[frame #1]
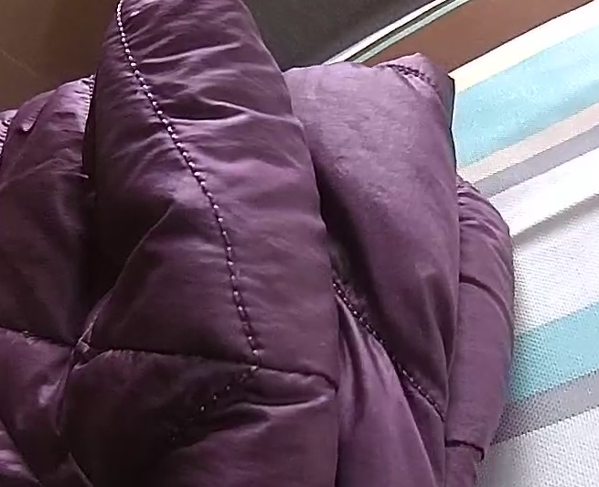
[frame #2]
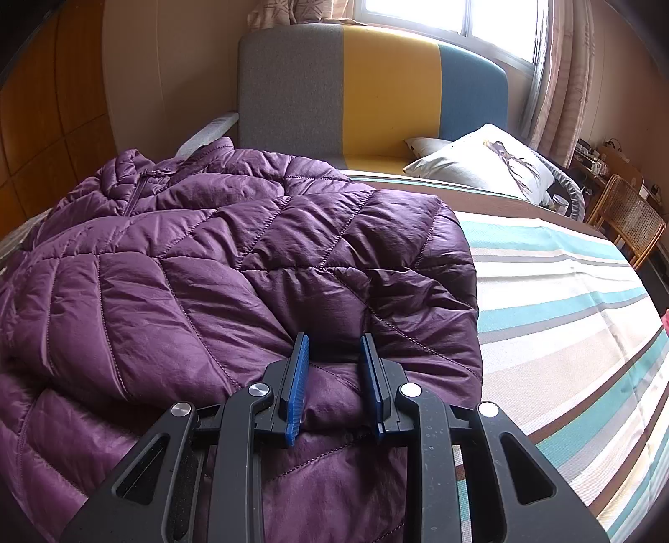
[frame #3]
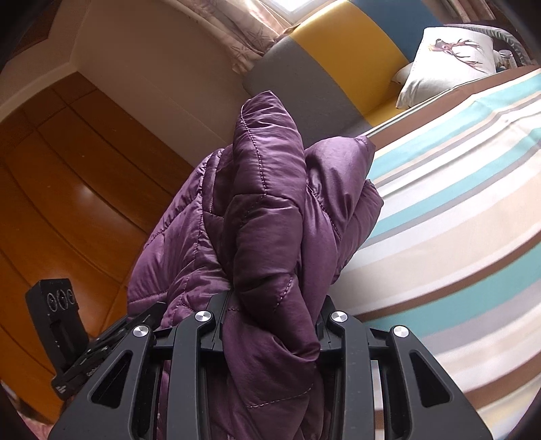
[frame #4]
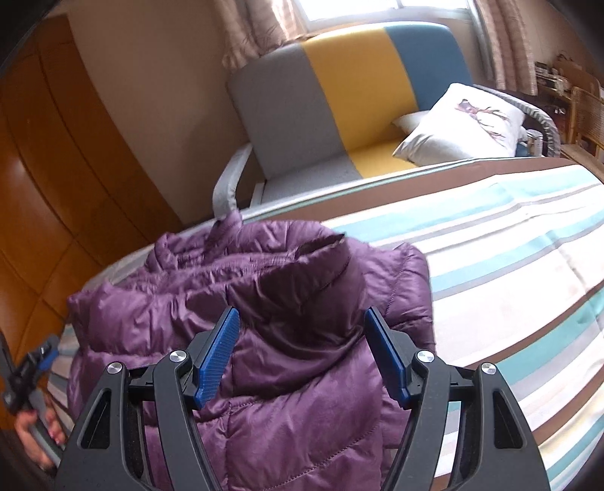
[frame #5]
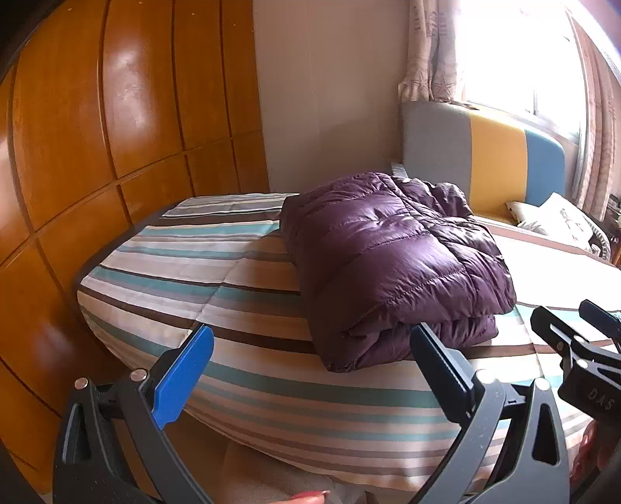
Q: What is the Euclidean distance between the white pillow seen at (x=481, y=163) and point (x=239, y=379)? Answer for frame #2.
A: 68.0 cm
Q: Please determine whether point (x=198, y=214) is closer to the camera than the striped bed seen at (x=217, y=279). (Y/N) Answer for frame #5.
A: N
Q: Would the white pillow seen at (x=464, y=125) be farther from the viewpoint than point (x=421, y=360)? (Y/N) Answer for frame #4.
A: Y
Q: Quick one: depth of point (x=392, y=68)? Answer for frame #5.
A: 103.8 cm or so.
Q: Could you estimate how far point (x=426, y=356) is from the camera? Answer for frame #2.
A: The camera is 10.7 cm from point (x=426, y=356).
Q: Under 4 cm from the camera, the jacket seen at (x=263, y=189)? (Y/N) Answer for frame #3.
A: N
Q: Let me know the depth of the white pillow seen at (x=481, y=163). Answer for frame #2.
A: Roughly 52.5 cm from the viewpoint.
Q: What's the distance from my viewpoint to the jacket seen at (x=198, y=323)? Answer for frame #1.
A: 8.0 cm, roughly.
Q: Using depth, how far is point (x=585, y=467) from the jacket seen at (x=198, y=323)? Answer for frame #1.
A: Straight line: 7.9 cm.
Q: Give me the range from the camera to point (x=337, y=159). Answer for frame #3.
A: Point (x=337, y=159) sits about 11.8 cm away.
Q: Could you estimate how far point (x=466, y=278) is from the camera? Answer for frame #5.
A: Approximately 18.4 cm.
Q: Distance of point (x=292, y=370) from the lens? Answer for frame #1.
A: It's roughly 7.9 cm from the lens.
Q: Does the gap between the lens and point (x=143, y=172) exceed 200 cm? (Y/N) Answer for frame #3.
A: N
